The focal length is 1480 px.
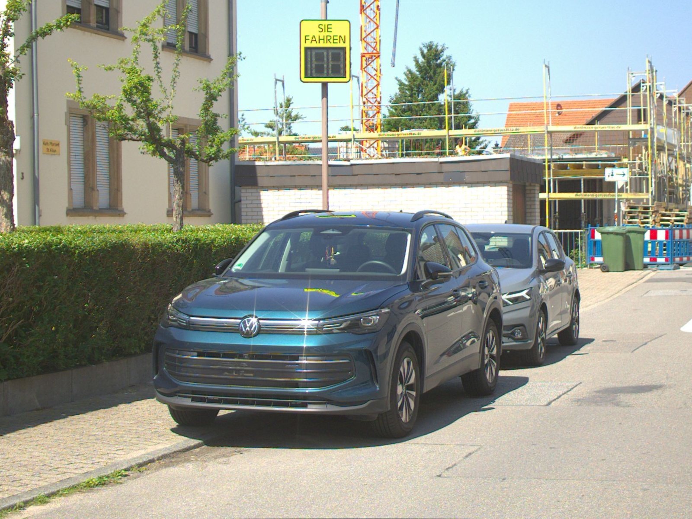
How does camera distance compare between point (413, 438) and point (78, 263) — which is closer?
point (413, 438)

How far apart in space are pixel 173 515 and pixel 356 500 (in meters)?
1.07

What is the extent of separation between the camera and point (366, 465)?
9.76m

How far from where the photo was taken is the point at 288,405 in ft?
33.5

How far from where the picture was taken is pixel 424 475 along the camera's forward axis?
9253 millimetres

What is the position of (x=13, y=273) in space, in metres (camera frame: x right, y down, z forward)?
(-2.52, 0.11, 11.23)

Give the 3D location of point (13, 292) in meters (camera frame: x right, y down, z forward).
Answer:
(-2.52, 0.25, 11.21)

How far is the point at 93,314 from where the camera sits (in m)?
12.4

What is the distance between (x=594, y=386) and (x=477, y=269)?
2.02 metres

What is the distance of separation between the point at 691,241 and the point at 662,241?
3299 mm

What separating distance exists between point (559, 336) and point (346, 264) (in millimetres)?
3510

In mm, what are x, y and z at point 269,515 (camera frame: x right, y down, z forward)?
(-425, 1408, 8221)

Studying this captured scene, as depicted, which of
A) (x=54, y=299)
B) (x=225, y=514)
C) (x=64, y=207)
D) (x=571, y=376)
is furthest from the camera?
(x=64, y=207)

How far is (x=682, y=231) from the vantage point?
122ft

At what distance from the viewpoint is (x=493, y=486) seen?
8.92 m

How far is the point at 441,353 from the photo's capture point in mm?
11611

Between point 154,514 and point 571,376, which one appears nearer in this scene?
point 154,514

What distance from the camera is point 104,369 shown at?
12642 mm

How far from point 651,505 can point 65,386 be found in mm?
5562

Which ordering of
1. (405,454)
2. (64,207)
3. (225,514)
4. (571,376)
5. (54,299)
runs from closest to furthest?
(225,514)
(405,454)
(54,299)
(571,376)
(64,207)

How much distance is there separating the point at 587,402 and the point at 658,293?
17.2 meters

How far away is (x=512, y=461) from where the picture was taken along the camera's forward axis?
9783 millimetres

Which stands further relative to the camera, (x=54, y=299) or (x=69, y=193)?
(x=69, y=193)
